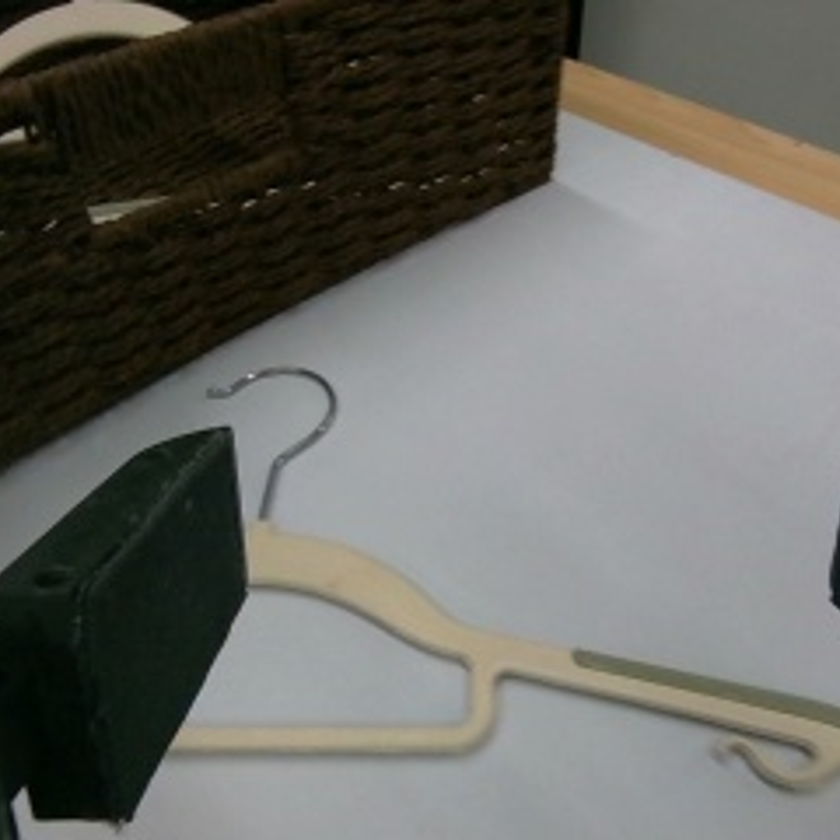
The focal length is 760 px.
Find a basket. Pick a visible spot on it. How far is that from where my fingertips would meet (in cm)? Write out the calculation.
Where the fingertips would meet: pixel (531, 463), depth ≈ 11.2 cm
Basket: pixel (82, 225), depth ≈ 24.6 cm
Forward = object depth − fingertip depth = 24.6 − 11.2 = 13.4 cm
Right of the fingertips ≈ -13.5 cm
Down from the fingertips ≈ -6.9 cm
Distance = √(forward² + right² + down²) = √(13.4² + (-13.5)² + (-6.9)²) = 20.2 cm
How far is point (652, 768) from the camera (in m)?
0.197
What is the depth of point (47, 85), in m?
0.218
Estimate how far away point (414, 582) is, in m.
0.239
